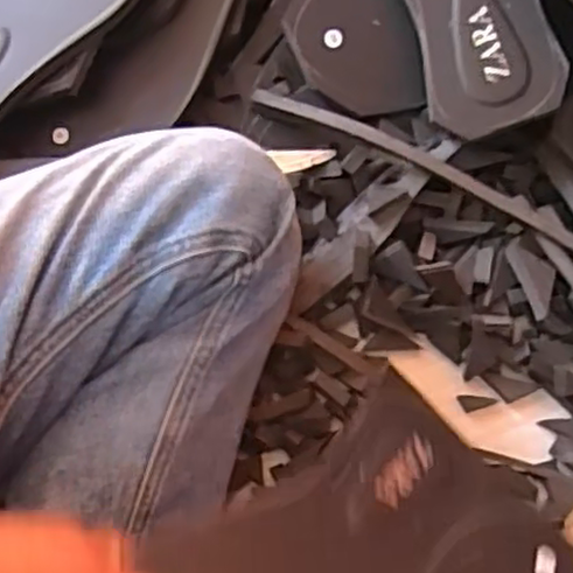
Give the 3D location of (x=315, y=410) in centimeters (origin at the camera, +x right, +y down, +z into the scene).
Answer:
(1.7, 7.8, 48.3)

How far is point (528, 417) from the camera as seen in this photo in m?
0.518

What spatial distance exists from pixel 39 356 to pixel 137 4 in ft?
0.815

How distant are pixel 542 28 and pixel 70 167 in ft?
0.966

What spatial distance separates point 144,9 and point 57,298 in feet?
0.746

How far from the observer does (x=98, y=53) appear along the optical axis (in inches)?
20.30

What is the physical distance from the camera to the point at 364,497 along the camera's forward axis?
370mm

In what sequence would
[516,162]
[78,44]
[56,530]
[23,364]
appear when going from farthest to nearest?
[516,162] > [78,44] > [23,364] > [56,530]

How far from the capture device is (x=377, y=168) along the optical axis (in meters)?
0.524

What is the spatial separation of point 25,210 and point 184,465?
15.6cm

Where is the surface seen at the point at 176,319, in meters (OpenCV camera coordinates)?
(-0.057, 0.018, 0.403)

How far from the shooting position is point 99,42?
50.4 centimetres

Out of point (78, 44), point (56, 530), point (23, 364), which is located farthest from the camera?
point (78, 44)

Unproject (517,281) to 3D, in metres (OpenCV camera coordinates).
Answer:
(0.145, -0.001, 0.519)

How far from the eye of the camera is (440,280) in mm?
513

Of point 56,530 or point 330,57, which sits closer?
point 56,530

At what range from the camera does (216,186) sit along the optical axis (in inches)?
15.65

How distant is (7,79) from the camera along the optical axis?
1.617 feet

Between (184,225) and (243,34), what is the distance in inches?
8.62

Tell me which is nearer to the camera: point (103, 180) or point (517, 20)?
point (103, 180)

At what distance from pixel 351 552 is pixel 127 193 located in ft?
0.668

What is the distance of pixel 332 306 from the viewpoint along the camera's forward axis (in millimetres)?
533

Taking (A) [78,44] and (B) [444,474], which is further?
(A) [78,44]
